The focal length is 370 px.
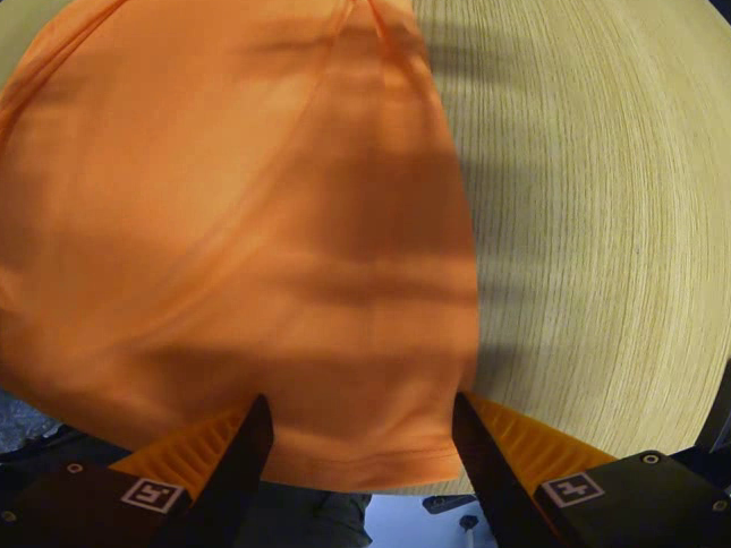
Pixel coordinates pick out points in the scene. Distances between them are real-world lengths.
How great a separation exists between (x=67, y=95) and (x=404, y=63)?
0.605 ft

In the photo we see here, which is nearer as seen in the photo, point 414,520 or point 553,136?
point 553,136

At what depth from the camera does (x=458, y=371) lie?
134mm

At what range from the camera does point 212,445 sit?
0.103 metres

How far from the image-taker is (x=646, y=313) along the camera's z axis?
131mm

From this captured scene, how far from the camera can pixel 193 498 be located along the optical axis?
7.1 cm

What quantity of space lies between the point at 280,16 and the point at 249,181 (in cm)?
10.3

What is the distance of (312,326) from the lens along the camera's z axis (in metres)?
0.133

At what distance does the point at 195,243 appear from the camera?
0.131m

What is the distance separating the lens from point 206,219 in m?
0.131

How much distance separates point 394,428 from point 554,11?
0.268 m

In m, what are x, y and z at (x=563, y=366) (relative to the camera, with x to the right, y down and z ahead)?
(0.082, 0.044, 0.131)

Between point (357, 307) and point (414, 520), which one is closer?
point (357, 307)

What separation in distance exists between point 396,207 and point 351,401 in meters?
0.086

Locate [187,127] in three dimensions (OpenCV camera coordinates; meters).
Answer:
(-0.077, -0.071, 0.132)

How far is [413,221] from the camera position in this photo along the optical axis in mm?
134

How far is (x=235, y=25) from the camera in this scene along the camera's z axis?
13.1cm

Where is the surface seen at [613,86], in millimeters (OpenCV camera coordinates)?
(136, -111, 136)

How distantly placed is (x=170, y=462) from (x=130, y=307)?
0.259 ft

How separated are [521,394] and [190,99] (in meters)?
0.202
